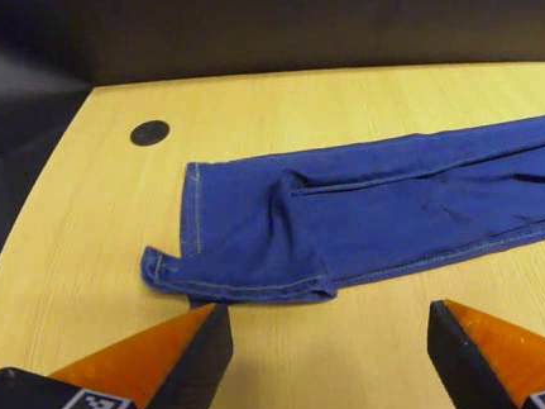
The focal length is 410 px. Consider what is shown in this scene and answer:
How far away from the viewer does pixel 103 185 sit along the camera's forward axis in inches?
17.25

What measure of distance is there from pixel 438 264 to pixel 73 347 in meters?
0.33

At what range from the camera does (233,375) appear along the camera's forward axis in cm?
28.6

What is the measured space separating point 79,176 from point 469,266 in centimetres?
43.4

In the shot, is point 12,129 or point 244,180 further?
point 12,129

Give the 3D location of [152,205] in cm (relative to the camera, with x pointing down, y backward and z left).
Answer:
(0.5, -41.3, 12.6)

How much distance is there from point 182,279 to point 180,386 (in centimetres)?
23.2

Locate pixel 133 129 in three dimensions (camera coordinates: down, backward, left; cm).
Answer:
(-10.3, -50.2, 18.5)

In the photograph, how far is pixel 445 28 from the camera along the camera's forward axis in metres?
0.47

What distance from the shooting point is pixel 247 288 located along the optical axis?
324mm

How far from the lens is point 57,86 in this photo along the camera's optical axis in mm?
529

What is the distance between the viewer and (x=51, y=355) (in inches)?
11.49

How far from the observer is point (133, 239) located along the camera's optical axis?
38.2cm

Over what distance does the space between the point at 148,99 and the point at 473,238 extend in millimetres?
467

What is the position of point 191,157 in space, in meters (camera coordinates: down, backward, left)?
(-0.059, -0.459, 0.094)

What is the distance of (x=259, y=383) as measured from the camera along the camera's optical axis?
0.28 metres

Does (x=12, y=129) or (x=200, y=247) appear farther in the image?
(x=12, y=129)

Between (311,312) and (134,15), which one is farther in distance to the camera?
(134,15)

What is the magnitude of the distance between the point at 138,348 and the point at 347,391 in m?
0.20

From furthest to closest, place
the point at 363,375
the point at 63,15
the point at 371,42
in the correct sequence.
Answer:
the point at 371,42 → the point at 63,15 → the point at 363,375

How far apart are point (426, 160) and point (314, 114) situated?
0.16 meters

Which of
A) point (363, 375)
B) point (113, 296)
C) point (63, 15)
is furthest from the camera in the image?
point (63, 15)

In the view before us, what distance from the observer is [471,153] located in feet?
1.35
